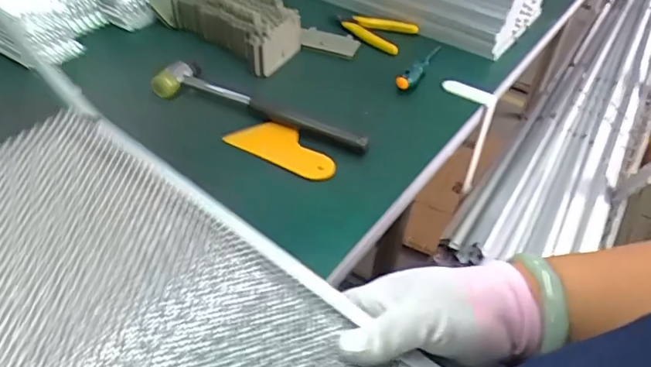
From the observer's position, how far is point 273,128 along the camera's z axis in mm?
536

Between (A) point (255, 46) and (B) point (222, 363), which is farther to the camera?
(A) point (255, 46)

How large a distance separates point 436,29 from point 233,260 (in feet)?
1.588

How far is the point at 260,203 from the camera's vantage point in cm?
65.3

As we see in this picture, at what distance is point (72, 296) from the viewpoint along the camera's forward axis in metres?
0.321

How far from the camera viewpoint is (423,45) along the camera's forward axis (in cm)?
71.7

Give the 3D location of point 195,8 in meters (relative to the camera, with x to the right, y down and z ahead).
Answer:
(-0.158, -0.212, 0.651)

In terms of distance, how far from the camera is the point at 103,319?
0.319m

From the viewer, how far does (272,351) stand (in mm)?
322

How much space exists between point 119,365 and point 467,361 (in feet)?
0.667

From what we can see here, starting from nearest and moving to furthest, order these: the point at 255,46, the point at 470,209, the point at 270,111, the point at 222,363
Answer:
the point at 222,363 → the point at 270,111 → the point at 255,46 → the point at 470,209

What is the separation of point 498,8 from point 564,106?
265mm

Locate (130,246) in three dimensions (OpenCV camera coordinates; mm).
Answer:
(-127, 41, 349)

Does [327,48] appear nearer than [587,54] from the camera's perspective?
Yes

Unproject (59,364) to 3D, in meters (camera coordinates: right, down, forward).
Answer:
(-0.145, 0.099, 0.292)

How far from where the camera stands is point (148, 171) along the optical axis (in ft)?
1.273

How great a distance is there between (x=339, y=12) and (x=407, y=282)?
548 millimetres

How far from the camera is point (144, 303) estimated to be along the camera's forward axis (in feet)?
1.090

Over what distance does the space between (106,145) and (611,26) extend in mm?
1028

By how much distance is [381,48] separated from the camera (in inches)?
26.74

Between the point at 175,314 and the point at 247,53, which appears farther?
the point at 247,53

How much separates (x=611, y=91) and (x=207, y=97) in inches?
27.74

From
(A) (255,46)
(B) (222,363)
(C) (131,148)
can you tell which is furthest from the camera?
(A) (255,46)
